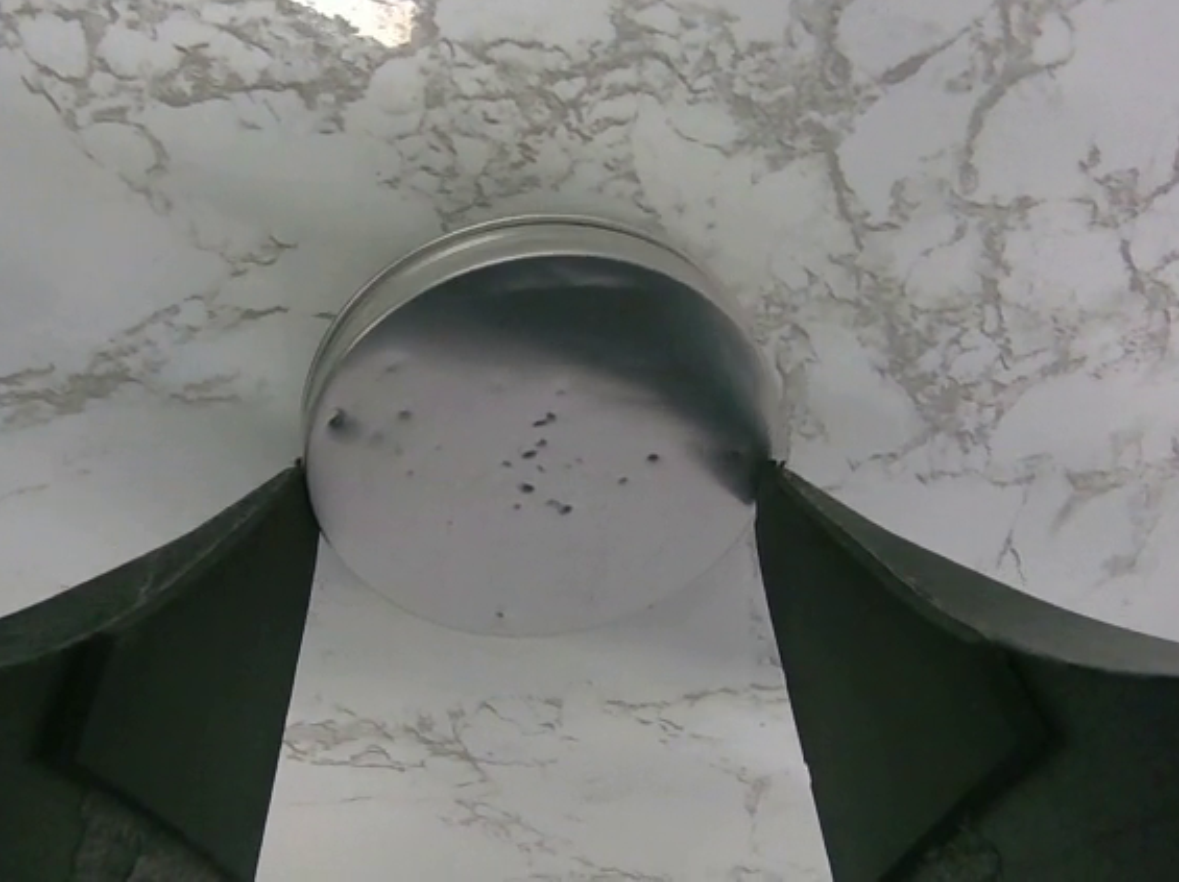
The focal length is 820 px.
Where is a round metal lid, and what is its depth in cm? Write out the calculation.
Pixel: (541, 401)
Opposite edges: (305, 426), (773, 426)
Span in pixels = 773 − 305 = 468 px
True span ≈ 8.0 cm
Depth = focal length × true span ÷ span in pixels = 820 × 8.0 ÷ 468 = 14.0 cm
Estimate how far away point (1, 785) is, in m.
0.06
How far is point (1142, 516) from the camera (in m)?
0.18
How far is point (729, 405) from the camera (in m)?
0.14
